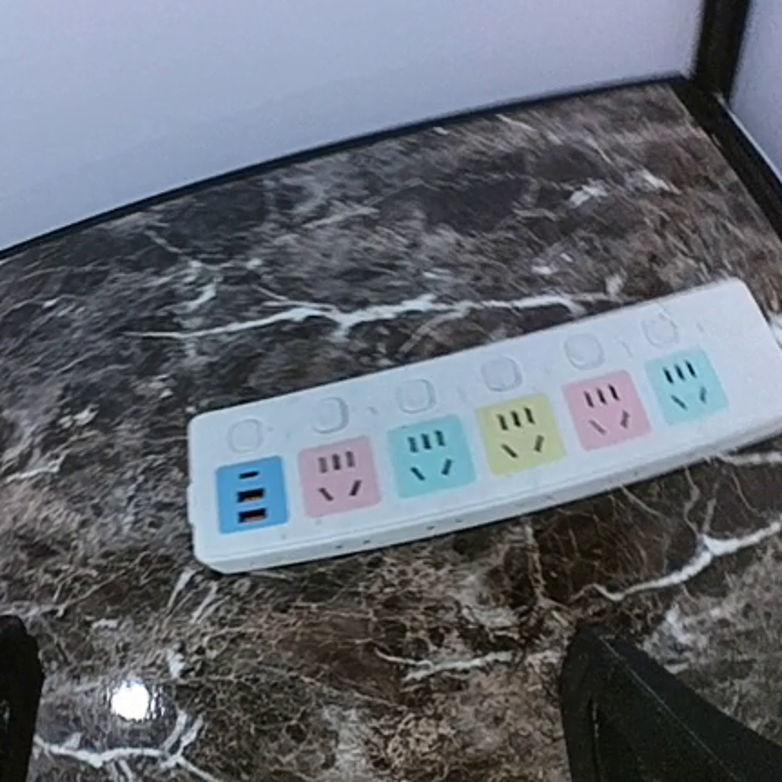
Input: If a gripper meant to grasp the rightmost of the light blue socket block near (429,450) or the white power strip in the image slipped onto the other one, which did it end up grasping?
Output: The light blue socket block.
Input: Which way, right or left in the camera's view, would the light blue socket block near (429,450) move if kicked on the side turned toward the white power strip?
Output: Left.
